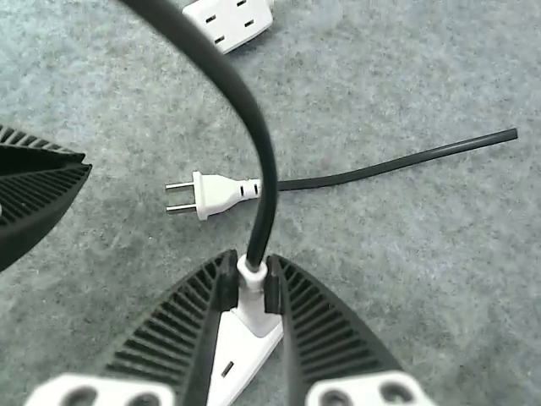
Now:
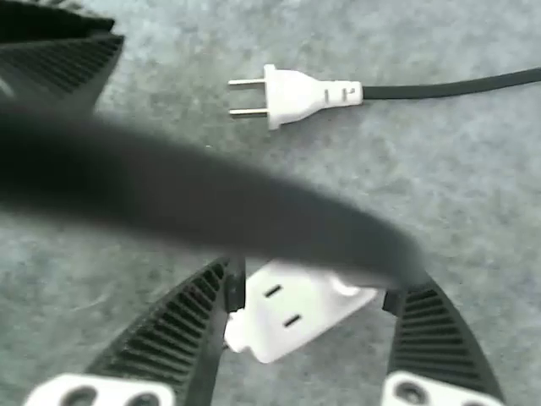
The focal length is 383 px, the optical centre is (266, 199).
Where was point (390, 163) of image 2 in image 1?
[298, 238]
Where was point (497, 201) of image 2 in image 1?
[385, 261]
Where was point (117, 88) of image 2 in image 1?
[78, 199]
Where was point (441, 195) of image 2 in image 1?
[341, 260]
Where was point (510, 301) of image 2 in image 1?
[408, 344]
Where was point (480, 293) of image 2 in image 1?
[382, 339]
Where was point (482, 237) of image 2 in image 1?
[377, 291]
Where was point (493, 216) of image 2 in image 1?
[383, 273]
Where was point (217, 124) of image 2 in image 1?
[158, 220]
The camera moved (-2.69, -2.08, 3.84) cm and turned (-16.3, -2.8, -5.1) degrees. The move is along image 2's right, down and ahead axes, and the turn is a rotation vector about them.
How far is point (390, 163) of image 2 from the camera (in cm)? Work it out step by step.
Same point in image 1: (298, 238)
Lens distortion: small
Without the rotation = (298, 238) rotated by (16.3, 2.8, 5.1) degrees = (319, 132)
Disparity in x = 319 - 390 = -71 px
Pixels from centre = 319 - 266 = 53 px
Depth = (focal length · move right - pixels from centre · move ahead) / disparity = (383 · (-2.69) - 53 · 3.84) / (-71) = (-1030.27 - 203.52) / (-71) = -1233.79 / (-71) = 17.4 cm
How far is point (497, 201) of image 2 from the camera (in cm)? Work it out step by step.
Same point in image 1: (385, 261)
Lens distortion: small
Without the rotation = (385, 261) rotated by (16.3, 2.8, 5.1) degrees = (404, 163)
Disparity in x = 404 - 497 = -93 px
Pixels from centre = 404 - 266 = 138 px
Depth = (focal length · move right - pixels from centre · move ahead) / disparity = (383 · (-2.69) - 138 · 3.84) / (-93) = (-1030.27 - 529.92) / (-93) = -1560.19 / (-93) = 16.8 cm
